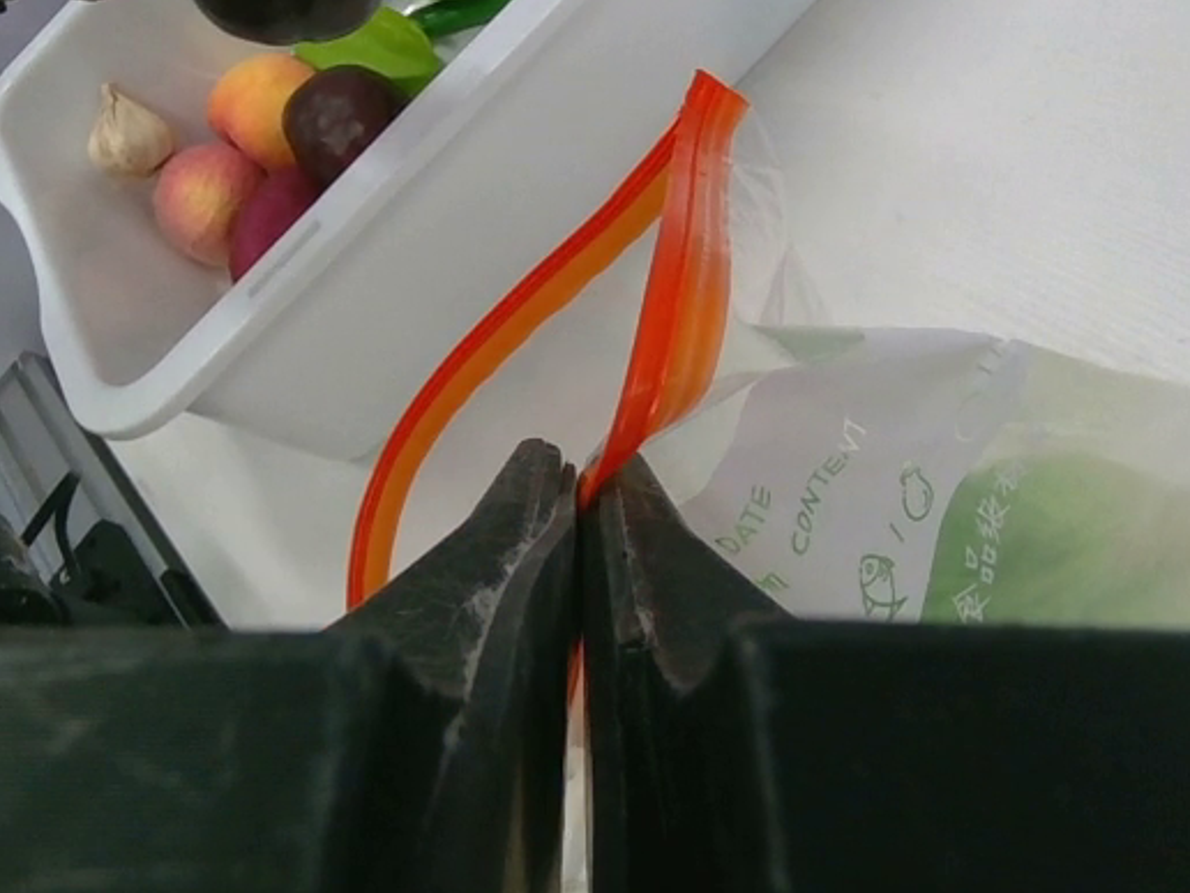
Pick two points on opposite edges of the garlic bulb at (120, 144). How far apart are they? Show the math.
Physical span ≈ 4.2 cm
Edges: (105, 170), (144, 107)
Apparent span = √((144 − 105)² + (170 − 107)²) = 74 px
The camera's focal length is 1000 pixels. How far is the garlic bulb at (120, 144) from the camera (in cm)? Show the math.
Distance = focal length × physical span / apparent span = 1000 × 4.2 / 74 = 56.8 cm
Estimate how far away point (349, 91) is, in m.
0.53
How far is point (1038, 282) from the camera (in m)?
0.39
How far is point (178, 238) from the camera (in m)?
0.56
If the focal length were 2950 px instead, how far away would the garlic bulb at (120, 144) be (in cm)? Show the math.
Distance = focal length × physical span / apparent span = 2950 × 4.2 / 74 = 167.4 cm
